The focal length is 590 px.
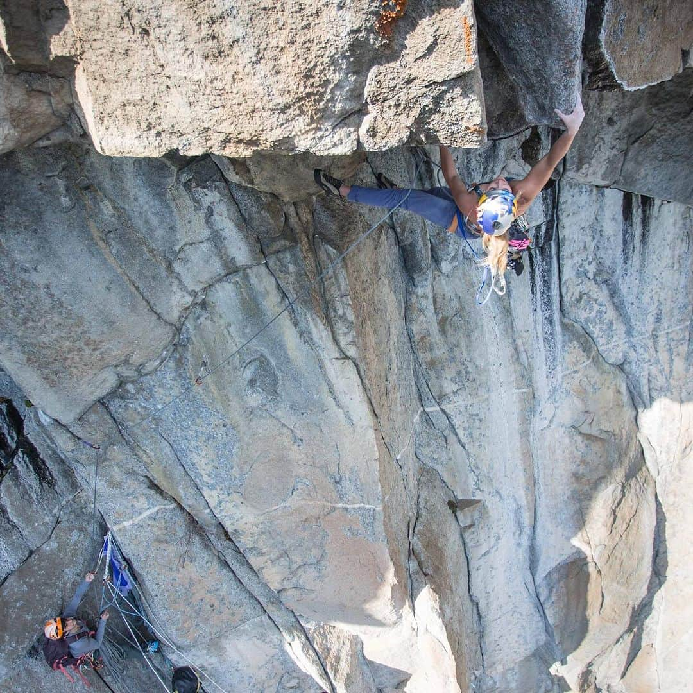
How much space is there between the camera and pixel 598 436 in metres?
5.29

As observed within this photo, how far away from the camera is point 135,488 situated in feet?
12.5

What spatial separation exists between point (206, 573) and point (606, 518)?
3649 millimetres

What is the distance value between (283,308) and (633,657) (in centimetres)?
563

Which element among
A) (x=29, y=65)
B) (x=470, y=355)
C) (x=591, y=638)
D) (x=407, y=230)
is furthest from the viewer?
(x=591, y=638)

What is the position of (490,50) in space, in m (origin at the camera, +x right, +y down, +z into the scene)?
(0.62, -1.27, 2.55)

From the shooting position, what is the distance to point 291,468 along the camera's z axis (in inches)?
150

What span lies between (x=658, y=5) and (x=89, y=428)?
3.72 meters

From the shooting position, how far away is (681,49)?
308cm

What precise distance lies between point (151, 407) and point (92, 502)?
99cm

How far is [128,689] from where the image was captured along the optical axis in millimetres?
4504

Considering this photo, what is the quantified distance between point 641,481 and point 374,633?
287cm

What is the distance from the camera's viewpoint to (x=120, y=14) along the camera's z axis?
80.3 inches

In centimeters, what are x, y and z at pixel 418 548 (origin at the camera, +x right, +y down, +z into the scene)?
(55, 154, 450)

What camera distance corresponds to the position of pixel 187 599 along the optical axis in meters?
4.25

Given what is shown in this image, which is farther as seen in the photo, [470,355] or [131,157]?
[470,355]

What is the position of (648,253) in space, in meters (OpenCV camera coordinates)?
(2.43, -0.75, 4.79)

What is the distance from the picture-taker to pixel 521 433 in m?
5.07

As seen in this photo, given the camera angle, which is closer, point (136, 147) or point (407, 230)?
point (136, 147)

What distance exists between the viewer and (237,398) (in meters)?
3.53

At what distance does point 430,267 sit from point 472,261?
1.27 feet

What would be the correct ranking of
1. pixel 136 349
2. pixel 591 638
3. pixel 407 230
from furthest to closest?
1. pixel 591 638
2. pixel 407 230
3. pixel 136 349

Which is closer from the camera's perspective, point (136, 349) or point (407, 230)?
point (136, 349)
